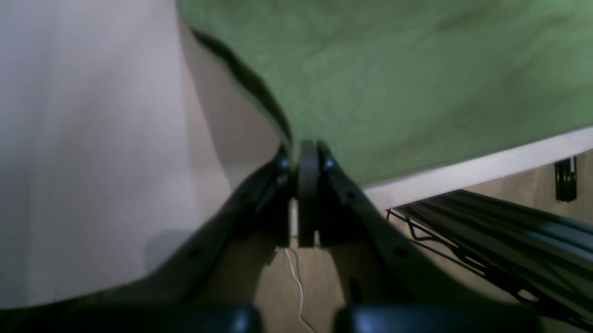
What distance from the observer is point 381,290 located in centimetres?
6.0

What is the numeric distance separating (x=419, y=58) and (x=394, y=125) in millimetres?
56

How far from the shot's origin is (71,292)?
0.17m

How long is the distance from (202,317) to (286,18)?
0.598 feet

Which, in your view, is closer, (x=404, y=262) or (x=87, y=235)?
(x=404, y=262)

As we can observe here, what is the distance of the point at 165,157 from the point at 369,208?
0.14 m

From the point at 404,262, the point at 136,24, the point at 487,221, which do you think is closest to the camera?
the point at 404,262

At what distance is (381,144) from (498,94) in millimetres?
112

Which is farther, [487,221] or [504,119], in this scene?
[487,221]

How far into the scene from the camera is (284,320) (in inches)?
39.79

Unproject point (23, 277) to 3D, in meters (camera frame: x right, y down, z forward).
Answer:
(-0.189, 0.074, 0.166)

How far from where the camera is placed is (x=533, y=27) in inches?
7.89

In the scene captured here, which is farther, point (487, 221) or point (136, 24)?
point (487, 221)

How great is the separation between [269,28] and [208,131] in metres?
0.08

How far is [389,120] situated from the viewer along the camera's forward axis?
0.598 feet

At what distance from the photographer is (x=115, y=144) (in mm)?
160

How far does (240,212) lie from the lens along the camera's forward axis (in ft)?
0.25

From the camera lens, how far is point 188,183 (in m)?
0.17

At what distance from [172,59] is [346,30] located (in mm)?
118

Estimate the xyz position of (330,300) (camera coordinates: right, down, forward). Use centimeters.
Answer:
(11.6, 53.2, 101.7)

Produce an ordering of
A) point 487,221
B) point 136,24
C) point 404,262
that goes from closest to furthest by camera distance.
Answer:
point 404,262 → point 136,24 → point 487,221

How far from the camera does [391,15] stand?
0.18 m

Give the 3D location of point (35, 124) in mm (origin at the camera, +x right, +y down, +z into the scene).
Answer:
(-165, -28, 153)
